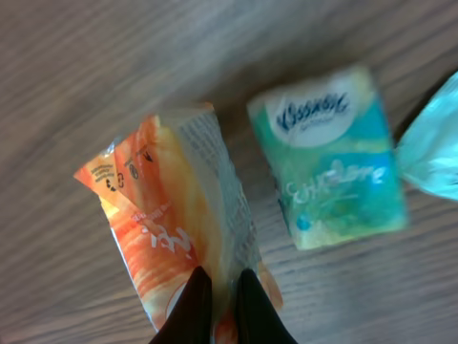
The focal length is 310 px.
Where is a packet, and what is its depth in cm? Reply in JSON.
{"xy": [317, 118], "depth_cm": 13.2}
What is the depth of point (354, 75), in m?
0.132
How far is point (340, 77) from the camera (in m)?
0.133
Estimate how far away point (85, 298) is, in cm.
21.7
